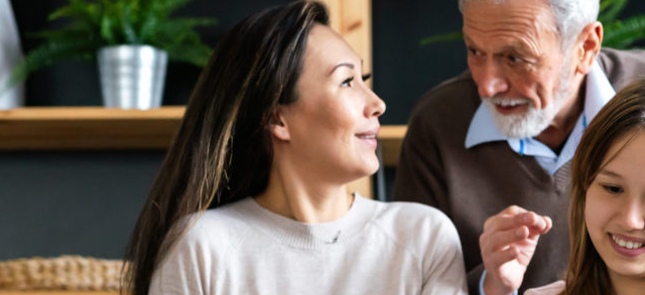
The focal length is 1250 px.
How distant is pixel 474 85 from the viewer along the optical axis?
2117mm

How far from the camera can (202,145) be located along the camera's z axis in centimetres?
177

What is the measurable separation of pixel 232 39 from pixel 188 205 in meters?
0.25

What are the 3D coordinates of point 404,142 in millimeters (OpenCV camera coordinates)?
(140, -9, 2123)

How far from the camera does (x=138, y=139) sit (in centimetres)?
305

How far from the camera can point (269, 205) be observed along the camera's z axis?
5.89 ft

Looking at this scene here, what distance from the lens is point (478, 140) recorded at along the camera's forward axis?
6.58 feet

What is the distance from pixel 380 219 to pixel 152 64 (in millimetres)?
1237

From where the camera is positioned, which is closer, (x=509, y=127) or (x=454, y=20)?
(x=509, y=127)

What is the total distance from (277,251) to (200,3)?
5.16 ft

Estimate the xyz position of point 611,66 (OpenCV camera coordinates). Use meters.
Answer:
(0.49, -0.14, 2.09)

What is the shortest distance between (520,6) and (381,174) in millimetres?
959

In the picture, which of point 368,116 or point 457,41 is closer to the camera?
point 368,116

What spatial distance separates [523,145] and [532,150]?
2cm

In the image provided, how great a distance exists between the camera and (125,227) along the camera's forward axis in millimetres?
3156

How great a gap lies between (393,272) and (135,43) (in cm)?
136

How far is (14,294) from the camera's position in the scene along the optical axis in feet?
9.10

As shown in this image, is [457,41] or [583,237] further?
[457,41]

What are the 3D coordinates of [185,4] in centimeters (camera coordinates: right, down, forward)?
(-34, -36, 318)

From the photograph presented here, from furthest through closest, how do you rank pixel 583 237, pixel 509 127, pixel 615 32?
1. pixel 615 32
2. pixel 509 127
3. pixel 583 237

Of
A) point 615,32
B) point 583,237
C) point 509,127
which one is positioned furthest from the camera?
point 615,32

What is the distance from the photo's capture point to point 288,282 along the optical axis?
168cm

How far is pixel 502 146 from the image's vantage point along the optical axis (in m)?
1.99
